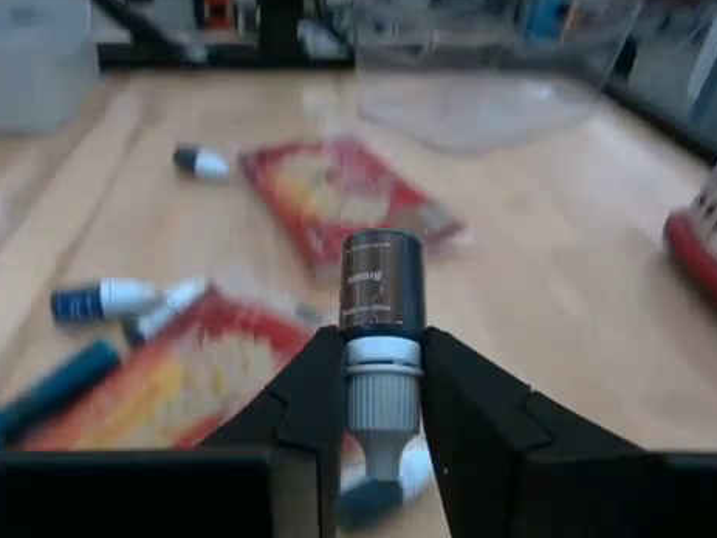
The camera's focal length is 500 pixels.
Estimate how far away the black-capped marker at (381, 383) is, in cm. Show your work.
True size ~ 5.2 cm
Edges: (381, 230), (381, 479)
Apparent size = 479 - 230 = 249 px
Distance = focal length * true size / apparent size = 500 * 5.2 / 249 = 10.4 cm
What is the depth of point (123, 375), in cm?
22.2
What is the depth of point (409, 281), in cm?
10.9
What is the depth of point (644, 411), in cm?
22.5
